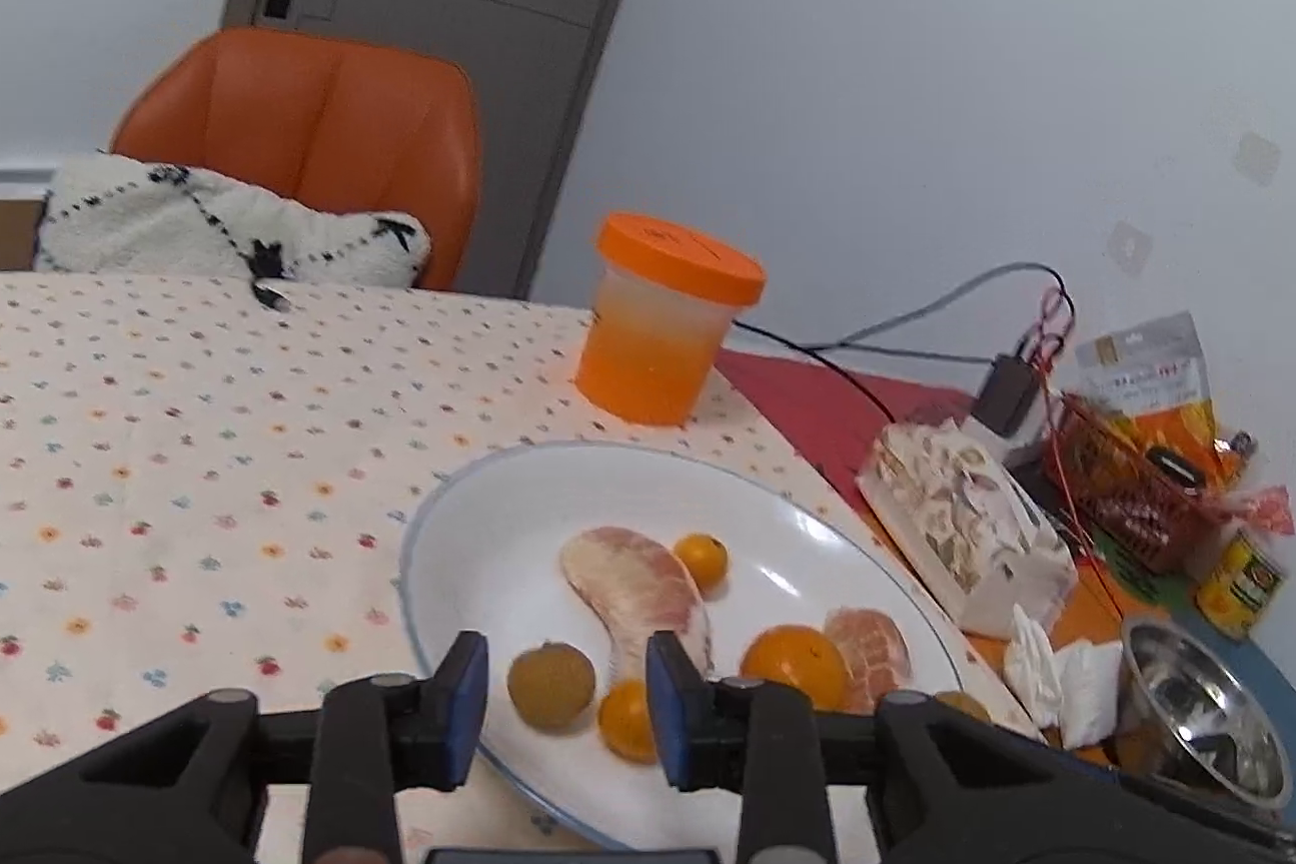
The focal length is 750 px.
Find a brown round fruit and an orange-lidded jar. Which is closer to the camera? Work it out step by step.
Brown round fruit: pixel (550, 686), depth ≈ 21.3 cm
Orange-lidded jar: pixel (669, 315), depth ≈ 40.5 cm
Compare the depths: 21.3 < 40.5
Closer: brown round fruit
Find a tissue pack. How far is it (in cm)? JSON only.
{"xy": [969, 526], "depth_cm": 34.9}
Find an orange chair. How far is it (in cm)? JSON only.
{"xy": [318, 125], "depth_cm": 81.5}
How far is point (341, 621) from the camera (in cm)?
24.1
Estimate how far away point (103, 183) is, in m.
0.659
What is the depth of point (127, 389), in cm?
31.2
